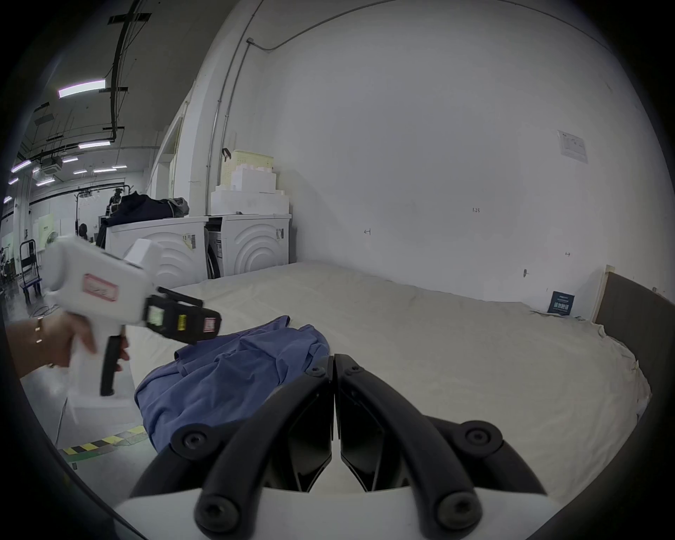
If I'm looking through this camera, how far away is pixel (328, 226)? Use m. approximately 1.414 m
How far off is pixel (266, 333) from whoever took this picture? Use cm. approximately 47.3 cm
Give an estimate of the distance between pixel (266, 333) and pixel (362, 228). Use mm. approximately 967 mm
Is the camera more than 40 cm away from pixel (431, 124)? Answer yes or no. yes
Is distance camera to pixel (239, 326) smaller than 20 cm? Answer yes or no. no
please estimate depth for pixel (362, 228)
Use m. approximately 1.268 m
